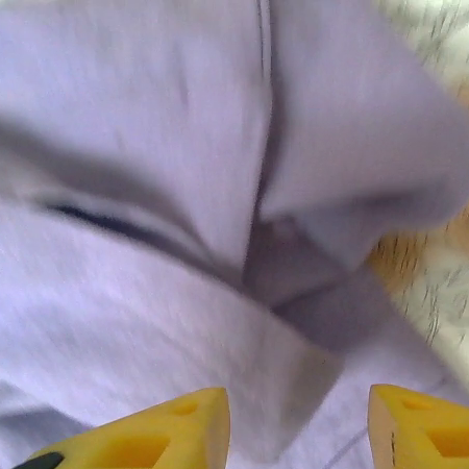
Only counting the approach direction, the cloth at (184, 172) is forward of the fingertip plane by 5.3 centimetres.
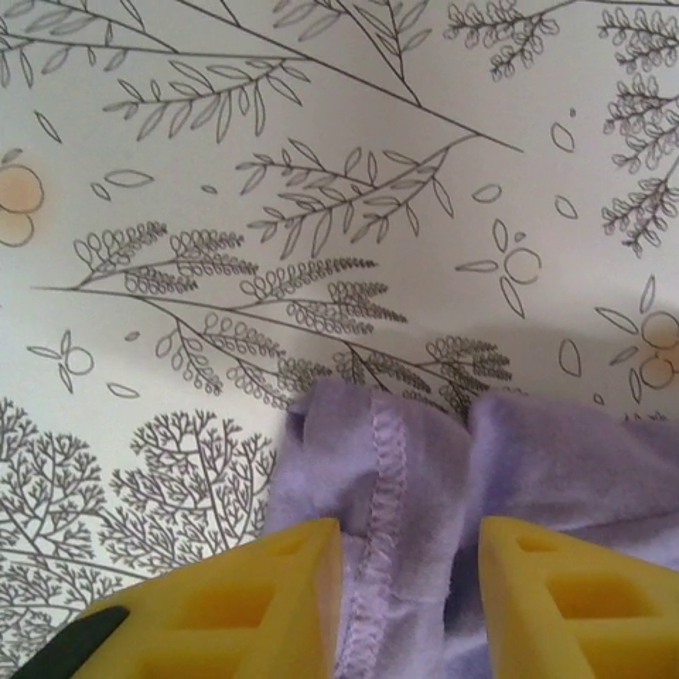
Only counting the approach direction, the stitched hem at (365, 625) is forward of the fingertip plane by 0.7 centimetres.
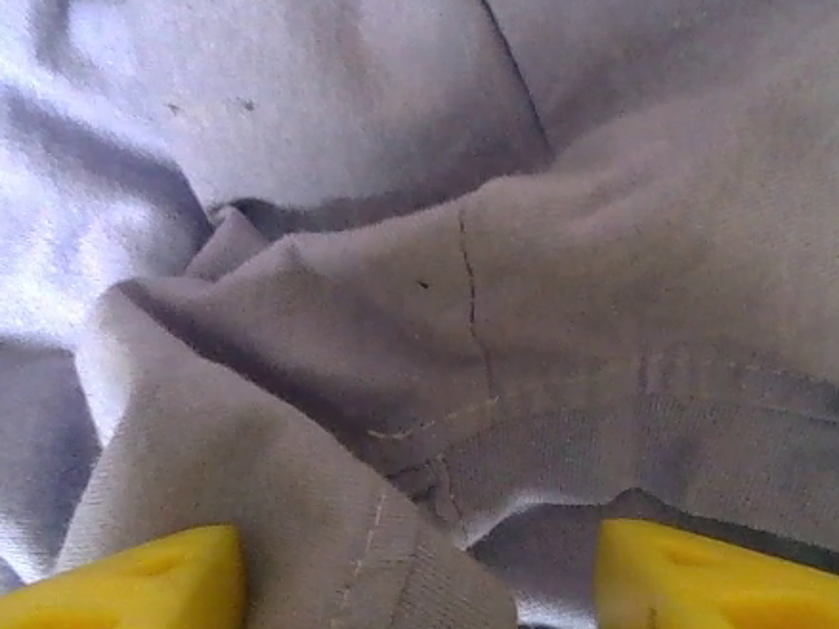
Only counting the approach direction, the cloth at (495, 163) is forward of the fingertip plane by 4.2 centimetres.
